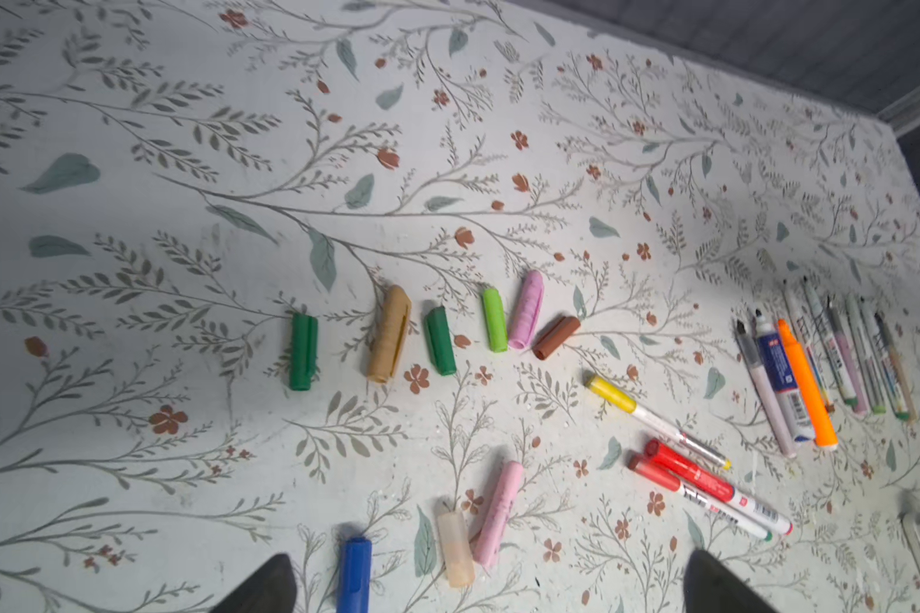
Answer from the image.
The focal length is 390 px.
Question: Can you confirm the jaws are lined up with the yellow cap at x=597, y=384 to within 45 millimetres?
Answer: No.

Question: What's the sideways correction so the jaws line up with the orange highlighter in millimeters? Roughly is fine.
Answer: Maybe 310 millimetres right.

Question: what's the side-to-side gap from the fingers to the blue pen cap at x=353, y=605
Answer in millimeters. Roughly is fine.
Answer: 66 millimetres left, roughly.

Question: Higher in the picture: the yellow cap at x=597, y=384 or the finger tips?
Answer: In the picture, the yellow cap at x=597, y=384 appears higher than the finger tips.

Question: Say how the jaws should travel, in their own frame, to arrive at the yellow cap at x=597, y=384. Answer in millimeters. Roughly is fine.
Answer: It's 84 millimetres right, 63 millimetres down and 184 millimetres forward.

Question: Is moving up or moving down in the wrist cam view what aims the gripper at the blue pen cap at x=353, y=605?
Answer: Down.

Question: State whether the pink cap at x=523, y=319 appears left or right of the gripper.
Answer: Easy: right.

